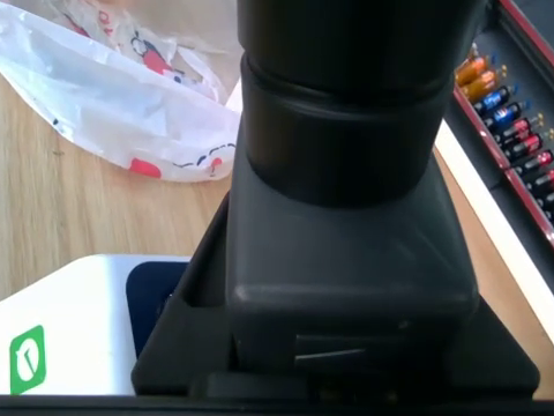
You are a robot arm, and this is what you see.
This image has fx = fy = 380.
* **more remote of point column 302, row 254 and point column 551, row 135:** Point column 551, row 135
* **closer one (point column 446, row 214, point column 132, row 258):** Point column 446, row 214
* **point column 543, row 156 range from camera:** 1.475m
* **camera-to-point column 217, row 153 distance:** 0.250m
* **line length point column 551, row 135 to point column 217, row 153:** 1.764m
